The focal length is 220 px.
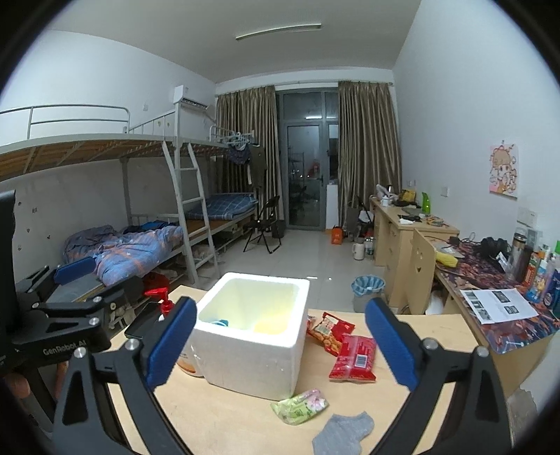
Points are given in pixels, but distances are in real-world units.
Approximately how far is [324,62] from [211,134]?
240.0 centimetres

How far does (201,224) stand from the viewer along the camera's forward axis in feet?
8.816

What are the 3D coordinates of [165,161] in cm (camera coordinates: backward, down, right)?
(-271.3, -114.5, -171.1)

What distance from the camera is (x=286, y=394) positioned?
0.284 meters

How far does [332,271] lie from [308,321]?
2008mm

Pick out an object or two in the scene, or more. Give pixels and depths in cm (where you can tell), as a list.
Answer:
- green packet [300, 405]: 26.6 cm
- grey sock [344, 432]
- cluttered desk [490, 280]
- bin [367, 291]: 150.2 cm

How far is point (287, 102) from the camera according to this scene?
3.414m

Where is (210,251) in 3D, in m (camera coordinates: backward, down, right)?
(-2.200, 0.140, -0.745)

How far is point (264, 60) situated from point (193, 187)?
2577 mm

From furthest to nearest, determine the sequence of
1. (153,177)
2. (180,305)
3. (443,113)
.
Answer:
(153,177)
(443,113)
(180,305)

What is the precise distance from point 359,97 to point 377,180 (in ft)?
4.898

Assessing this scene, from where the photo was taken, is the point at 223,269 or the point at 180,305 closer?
the point at 180,305

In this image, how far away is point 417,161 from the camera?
2.261 metres

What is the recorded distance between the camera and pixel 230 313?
1.342 ft

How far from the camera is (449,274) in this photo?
0.679 meters

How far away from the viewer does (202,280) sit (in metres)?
2.223

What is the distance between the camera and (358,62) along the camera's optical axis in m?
2.543

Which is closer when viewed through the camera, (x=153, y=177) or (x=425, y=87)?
(x=425, y=87)
